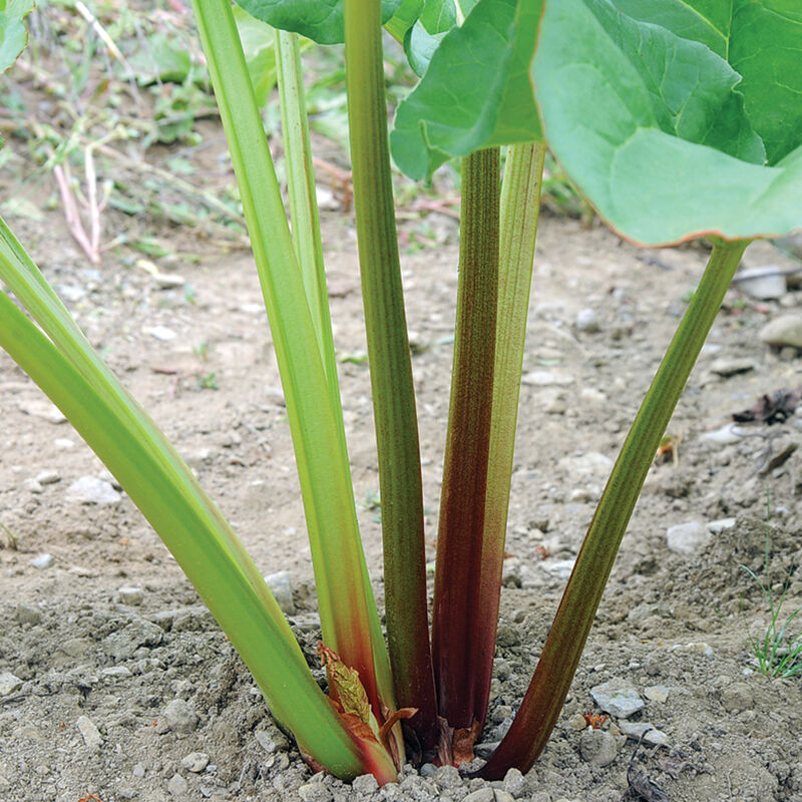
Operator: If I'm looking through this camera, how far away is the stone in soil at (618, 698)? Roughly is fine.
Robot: About 90 cm.
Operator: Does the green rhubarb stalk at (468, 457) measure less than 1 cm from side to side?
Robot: nope
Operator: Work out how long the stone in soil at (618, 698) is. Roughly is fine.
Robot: Approximately 3 cm.
